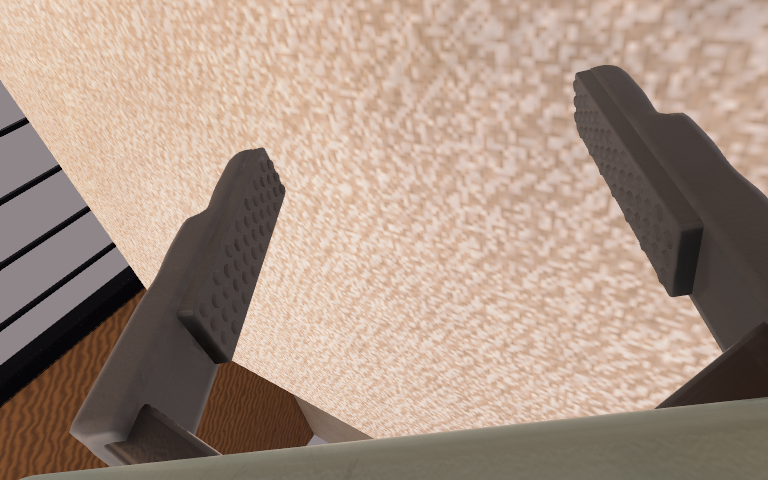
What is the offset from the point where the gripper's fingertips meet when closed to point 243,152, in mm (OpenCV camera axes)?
(-46, 4, 1)

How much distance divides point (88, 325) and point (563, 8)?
90.45 inches

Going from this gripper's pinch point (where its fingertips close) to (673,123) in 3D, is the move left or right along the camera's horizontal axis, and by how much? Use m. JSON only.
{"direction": "right", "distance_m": 0.045}

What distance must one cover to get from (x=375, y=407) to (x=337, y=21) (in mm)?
345

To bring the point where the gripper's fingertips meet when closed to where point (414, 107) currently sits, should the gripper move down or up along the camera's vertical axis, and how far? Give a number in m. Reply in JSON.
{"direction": "up", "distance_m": 0.028}

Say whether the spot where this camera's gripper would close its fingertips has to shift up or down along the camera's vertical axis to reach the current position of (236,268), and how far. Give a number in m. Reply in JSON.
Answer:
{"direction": "down", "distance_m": 0.034}

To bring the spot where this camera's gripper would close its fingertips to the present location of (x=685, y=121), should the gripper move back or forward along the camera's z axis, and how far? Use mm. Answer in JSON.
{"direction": "back", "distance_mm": 41}

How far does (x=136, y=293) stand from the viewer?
2170mm

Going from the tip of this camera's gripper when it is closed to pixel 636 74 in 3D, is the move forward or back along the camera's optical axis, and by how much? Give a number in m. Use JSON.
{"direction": "forward", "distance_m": 0.020}

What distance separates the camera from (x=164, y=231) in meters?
0.459

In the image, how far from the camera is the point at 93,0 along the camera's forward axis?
0.286m

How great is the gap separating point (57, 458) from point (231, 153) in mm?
2385

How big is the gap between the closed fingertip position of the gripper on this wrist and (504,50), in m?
0.063

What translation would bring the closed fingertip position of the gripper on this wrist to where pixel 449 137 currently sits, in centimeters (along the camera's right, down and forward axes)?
(1.9, -1.6, 7.5)

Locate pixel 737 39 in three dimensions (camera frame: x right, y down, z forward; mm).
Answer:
(95, -54, 133)

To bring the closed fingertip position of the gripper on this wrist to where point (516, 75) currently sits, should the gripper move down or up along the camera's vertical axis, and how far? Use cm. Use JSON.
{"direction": "up", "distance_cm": 3.0}

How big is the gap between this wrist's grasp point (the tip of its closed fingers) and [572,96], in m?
0.069

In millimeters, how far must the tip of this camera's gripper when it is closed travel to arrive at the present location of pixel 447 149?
83

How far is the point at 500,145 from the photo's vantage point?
0.642 feet

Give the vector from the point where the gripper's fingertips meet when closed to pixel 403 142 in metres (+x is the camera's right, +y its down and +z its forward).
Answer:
(0.000, -0.017, 0.092)
